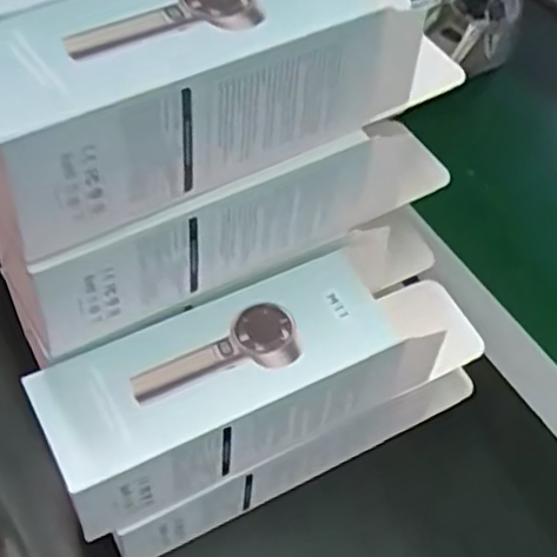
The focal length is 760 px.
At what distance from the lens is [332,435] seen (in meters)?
0.391

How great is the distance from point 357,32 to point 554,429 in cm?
25.9

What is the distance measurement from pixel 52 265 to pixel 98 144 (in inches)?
2.14

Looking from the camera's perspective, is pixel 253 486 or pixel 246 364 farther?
pixel 253 486

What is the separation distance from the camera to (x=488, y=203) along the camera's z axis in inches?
23.32

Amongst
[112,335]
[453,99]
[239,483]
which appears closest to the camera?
[112,335]

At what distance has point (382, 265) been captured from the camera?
0.410m

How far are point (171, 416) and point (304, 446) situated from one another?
94 millimetres

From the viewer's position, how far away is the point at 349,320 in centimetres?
35.5

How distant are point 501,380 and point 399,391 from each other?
101 millimetres

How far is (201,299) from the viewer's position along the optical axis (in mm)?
348

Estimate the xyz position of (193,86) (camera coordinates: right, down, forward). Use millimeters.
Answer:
(-29, -67, 266)

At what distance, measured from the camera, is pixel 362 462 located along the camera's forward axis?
0.436 meters

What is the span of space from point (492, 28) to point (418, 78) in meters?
0.325

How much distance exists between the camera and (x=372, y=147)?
1.151 feet

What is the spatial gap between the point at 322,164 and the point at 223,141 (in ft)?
0.172

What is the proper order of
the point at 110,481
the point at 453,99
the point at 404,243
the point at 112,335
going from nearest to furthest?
the point at 110,481
the point at 112,335
the point at 404,243
the point at 453,99

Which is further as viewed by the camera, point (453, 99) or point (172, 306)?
point (453, 99)

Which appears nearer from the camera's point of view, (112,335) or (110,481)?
(110,481)

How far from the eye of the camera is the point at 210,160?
304 mm

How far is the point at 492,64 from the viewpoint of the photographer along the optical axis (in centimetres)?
65.6

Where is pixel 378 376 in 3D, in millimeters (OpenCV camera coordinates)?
(48, 47, 363)

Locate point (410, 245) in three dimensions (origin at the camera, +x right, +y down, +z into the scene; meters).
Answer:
(0.075, -0.019, 0.427)
